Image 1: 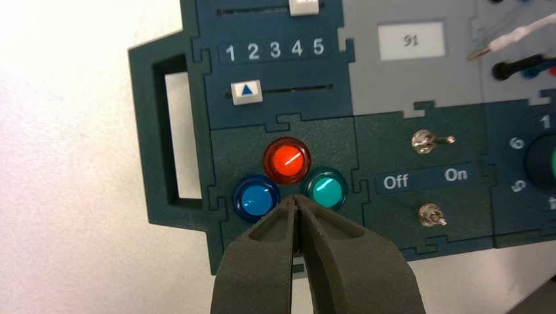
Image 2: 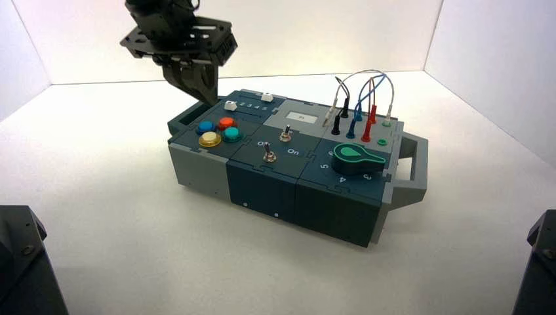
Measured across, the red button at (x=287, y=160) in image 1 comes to 3cm.
